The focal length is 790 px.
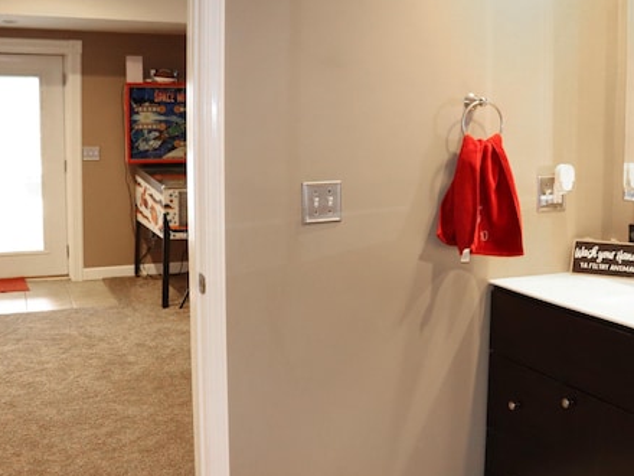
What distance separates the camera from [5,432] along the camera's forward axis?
11.7ft

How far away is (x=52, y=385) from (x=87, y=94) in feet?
10.8

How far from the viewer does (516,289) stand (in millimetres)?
2449

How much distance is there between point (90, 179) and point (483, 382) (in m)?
5.01

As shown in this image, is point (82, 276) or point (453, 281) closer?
point (453, 281)

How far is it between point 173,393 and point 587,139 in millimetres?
2400

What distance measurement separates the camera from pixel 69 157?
22.3 feet

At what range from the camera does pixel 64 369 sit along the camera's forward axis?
4417 millimetres

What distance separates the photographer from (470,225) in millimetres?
2356

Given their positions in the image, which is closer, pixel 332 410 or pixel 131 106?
pixel 332 410

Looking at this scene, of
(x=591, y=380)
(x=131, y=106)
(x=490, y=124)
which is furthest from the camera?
(x=131, y=106)

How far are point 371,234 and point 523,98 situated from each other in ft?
2.32

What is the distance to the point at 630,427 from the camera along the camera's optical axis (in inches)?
79.3

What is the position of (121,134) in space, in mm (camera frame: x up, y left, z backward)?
(891, 1682, -6868)

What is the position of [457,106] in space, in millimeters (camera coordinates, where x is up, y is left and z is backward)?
(419, -446, -2470)

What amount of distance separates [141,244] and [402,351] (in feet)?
16.2

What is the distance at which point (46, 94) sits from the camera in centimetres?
673

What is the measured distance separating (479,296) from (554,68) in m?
0.81

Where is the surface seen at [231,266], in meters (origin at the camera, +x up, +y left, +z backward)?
(-0.08, 0.24, -2.23)

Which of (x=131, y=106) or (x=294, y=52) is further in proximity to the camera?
(x=131, y=106)

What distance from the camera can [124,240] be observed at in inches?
276

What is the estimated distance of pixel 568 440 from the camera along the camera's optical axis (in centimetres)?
223

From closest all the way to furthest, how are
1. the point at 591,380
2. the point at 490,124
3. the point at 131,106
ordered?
the point at 591,380, the point at 490,124, the point at 131,106
